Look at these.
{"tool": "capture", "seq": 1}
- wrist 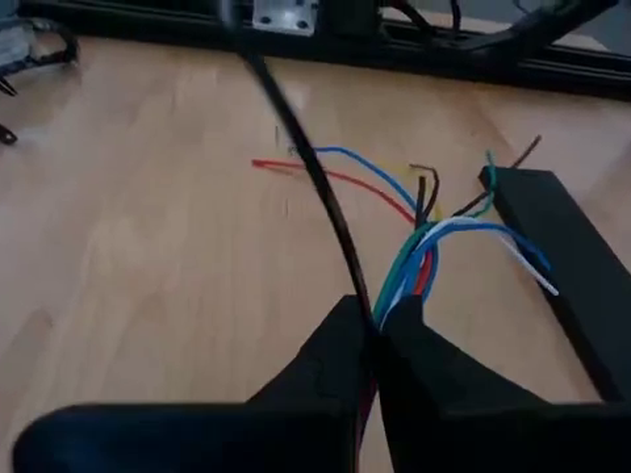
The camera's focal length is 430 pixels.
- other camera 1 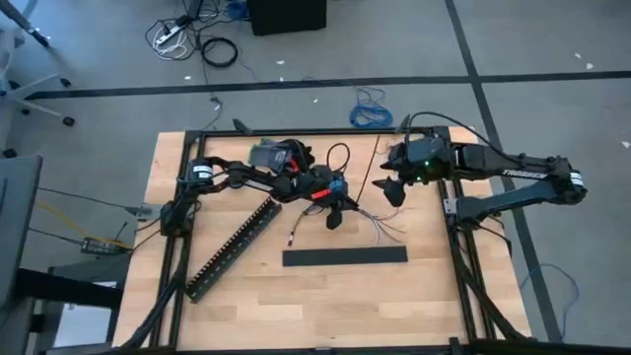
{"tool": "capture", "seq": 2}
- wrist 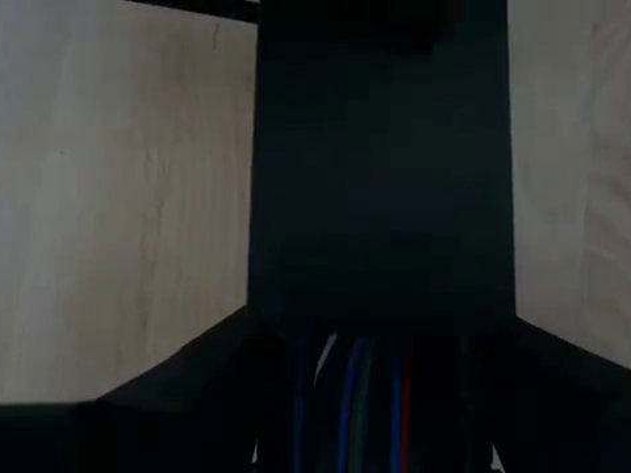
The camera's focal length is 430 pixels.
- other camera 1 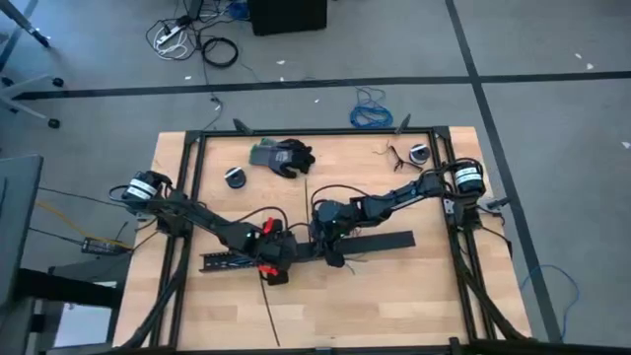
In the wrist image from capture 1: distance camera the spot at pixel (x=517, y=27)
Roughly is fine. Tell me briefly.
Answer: The spot at pixel (x=517, y=27) sits about 37 centimetres away.
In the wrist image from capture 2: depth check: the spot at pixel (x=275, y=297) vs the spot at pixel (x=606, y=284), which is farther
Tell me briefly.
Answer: I'd go with the spot at pixel (x=606, y=284).
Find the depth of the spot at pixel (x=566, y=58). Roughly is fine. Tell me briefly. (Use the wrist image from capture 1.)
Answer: The camera is 43 centimetres from the spot at pixel (x=566, y=58).
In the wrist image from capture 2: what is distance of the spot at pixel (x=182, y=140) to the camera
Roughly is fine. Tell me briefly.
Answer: Estimated at 13 centimetres.
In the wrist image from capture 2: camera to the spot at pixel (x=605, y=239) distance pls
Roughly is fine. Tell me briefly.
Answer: Roughly 12 centimetres.
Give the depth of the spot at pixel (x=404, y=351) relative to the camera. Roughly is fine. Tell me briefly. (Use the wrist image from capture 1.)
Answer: It's roughly 7 centimetres from the lens.
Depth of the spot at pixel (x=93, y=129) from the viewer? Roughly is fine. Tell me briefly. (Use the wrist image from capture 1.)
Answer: It's about 26 centimetres away.
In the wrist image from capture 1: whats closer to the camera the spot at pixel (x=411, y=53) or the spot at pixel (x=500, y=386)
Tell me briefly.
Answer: The nearer one is the spot at pixel (x=500, y=386).
